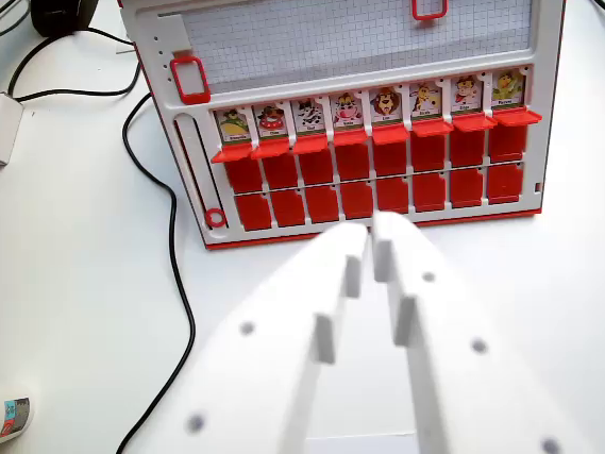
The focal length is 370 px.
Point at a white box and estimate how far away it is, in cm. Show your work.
Pixel: (0, 127)
Endpoints: (5, 95), (5, 165)
Size in the image = 165 − 95 = 70 px
Physical size ≈ 8.4 cm
Depth = focal length × physical size / size in the image = 370 × 8.4 / 70 = 44.4 cm
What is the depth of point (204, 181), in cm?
31.5
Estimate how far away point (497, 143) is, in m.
0.30
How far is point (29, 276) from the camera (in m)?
0.36
